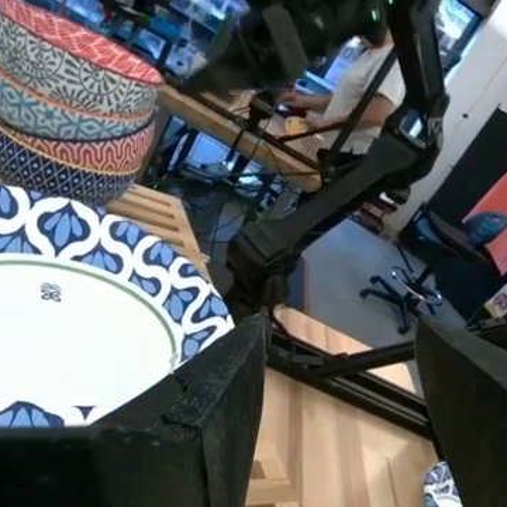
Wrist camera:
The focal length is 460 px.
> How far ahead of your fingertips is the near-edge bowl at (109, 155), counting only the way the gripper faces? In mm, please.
257 millimetres.
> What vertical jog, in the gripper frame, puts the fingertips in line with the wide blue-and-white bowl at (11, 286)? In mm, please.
47 millimetres down.
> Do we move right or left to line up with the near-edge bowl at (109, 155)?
Left.
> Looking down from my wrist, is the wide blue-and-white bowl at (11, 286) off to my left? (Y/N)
Y.
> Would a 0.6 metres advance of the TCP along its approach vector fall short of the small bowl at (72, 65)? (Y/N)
N.
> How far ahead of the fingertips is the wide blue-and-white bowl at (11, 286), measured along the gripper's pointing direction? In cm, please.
13.7 centimetres.
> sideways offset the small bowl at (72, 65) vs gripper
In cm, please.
16.8 centimetres left.
